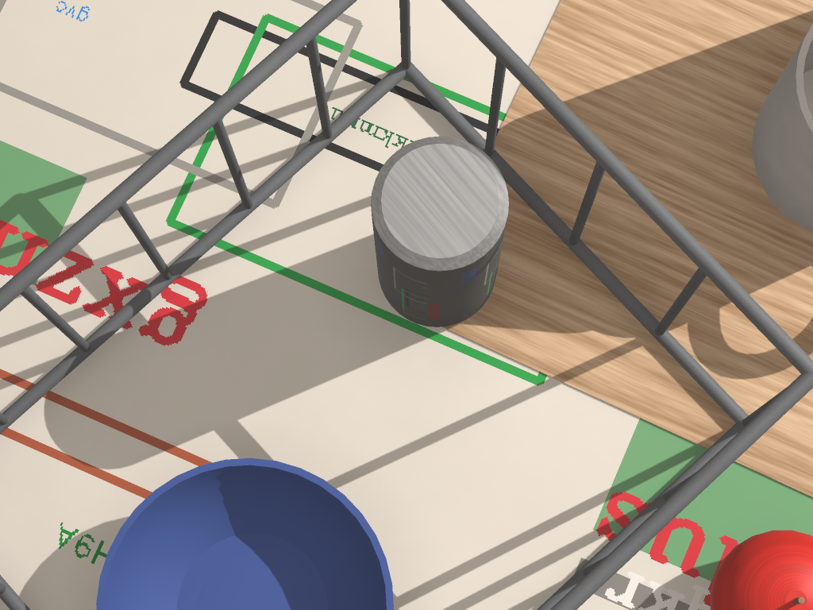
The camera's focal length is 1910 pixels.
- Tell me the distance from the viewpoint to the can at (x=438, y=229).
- Approximately 28.7 inches
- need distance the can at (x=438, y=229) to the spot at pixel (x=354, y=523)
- Approximately 5.8 inches
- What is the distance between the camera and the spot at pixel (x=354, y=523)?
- Approximately 31.8 inches
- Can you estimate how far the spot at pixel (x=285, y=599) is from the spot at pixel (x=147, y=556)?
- Approximately 2.5 inches
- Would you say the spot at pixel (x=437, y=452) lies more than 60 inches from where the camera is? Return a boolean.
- False
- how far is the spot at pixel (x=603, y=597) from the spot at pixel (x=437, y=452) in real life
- Approximately 3.8 inches
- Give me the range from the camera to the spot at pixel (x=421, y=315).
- Approximately 32.7 inches
